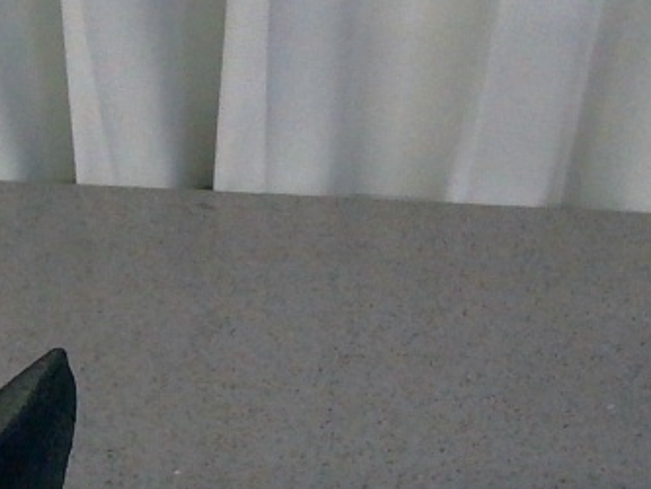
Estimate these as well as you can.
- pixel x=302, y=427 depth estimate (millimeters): 455
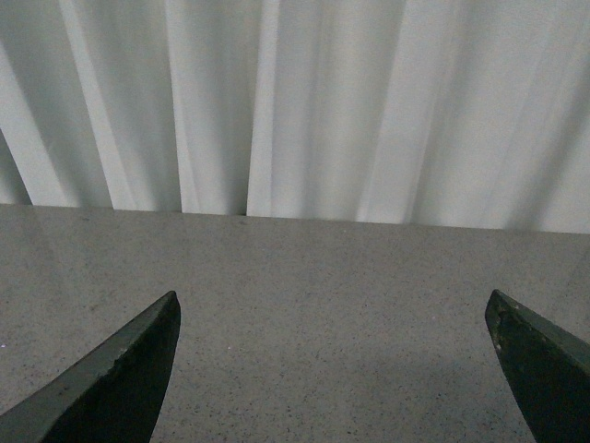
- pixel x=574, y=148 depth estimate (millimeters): 577
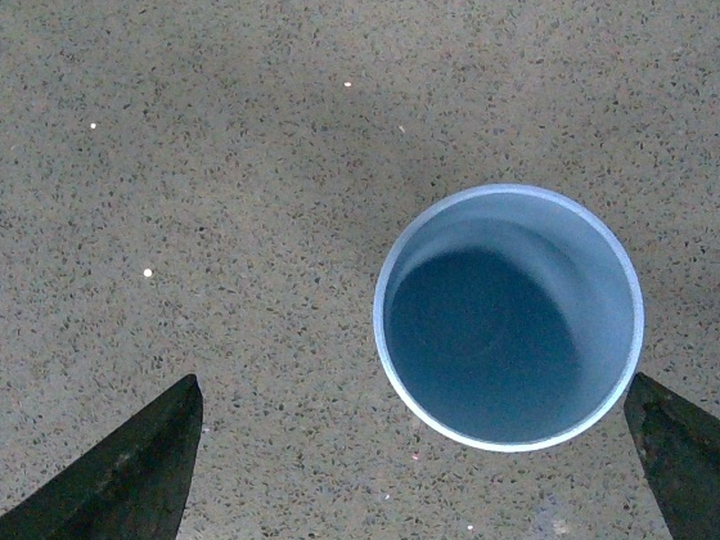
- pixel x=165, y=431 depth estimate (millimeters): 82
